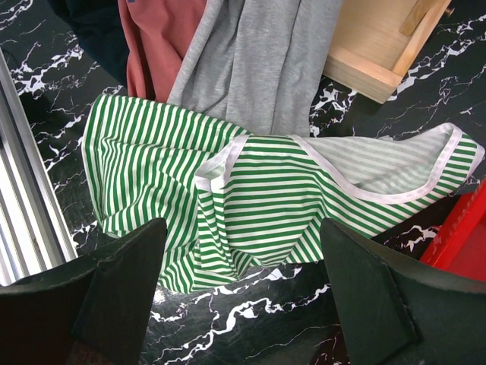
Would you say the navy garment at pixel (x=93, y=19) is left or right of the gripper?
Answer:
left
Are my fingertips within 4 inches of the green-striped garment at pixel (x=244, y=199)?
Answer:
Nope.
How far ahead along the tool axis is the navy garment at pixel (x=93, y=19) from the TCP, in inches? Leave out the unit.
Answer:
13.0
